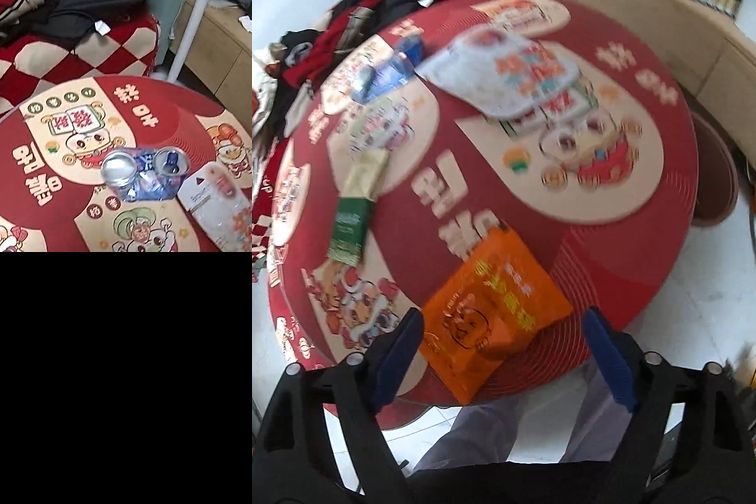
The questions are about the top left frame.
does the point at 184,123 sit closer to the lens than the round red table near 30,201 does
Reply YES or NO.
NO

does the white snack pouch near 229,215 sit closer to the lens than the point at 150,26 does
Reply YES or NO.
YES

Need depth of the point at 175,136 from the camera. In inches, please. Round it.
18

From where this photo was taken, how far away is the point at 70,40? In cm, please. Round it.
74

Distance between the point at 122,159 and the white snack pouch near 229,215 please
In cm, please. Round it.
19

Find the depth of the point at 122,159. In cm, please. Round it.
38

